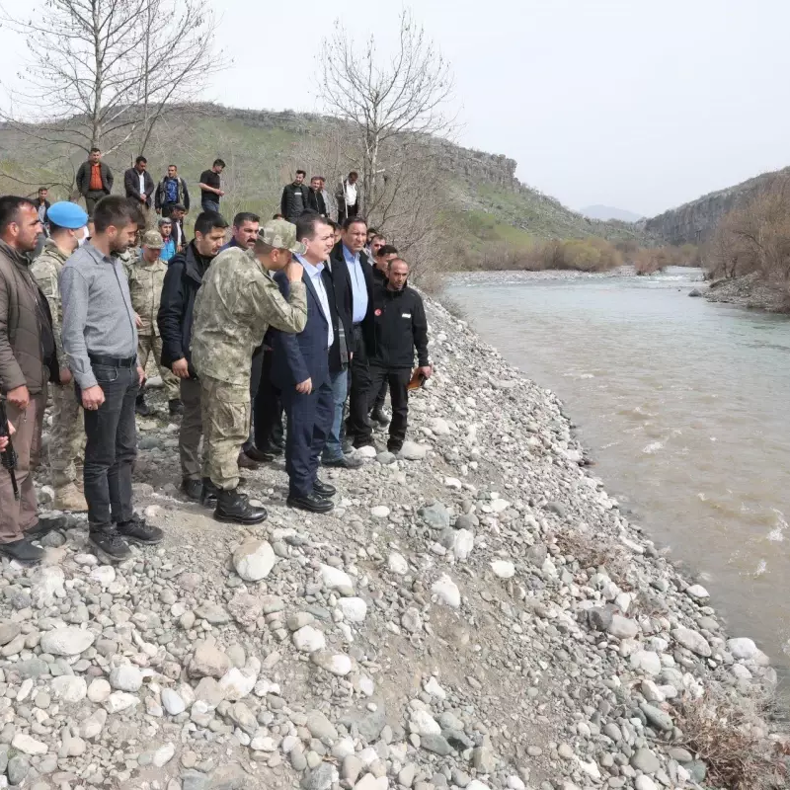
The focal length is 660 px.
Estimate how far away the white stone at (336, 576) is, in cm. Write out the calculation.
Edges: (320, 574), (353, 584)
Real size ≈ 21.6 cm
Apparent size = sqrt((353 - 320)^2 + (584 - 574)^2) = 34 px
Distance from the camera = focal length * real size / apparent size = 660 * 21.6 / 34 = 419.3 cm
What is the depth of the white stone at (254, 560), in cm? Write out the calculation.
Edges: (231, 560), (276, 560)
Real size ≈ 26.5 cm
Apparent size = 276 - 231 = 45 px
Distance from the camera = focal length * real size / apparent size = 660 * 26.5 / 45 = 388.7 cm
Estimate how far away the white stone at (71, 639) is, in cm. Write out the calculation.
Edges: (40, 639), (93, 641)
Real size ≈ 25.8 cm
Apparent size = sqrt((93 - 40)^2 + (641 - 639)^2) = 53 px
Distance from the camera = focal length * real size / apparent size = 660 * 25.8 / 53 = 321.3 cm
